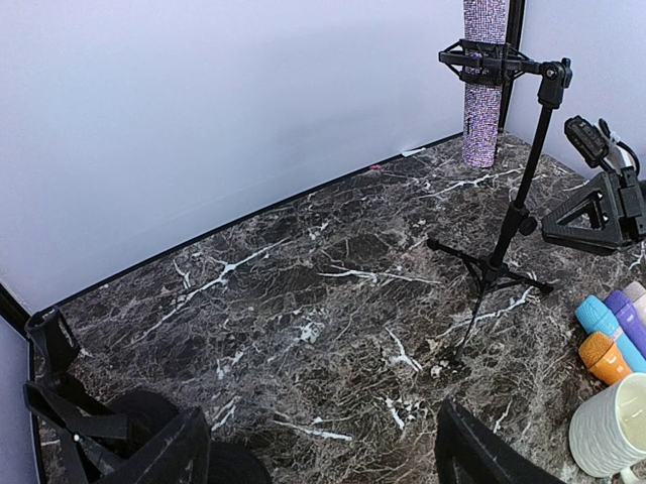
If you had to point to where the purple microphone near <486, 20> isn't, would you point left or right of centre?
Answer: Left
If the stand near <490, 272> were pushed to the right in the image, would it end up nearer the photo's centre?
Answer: No
